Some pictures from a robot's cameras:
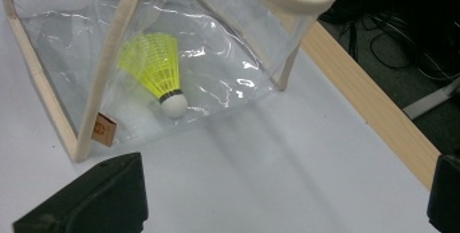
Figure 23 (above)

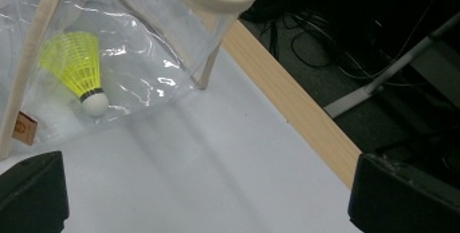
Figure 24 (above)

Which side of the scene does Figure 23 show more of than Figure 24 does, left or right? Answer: Left.
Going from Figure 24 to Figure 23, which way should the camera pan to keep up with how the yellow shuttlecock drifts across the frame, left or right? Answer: Right.
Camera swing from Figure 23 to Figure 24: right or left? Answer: Right.
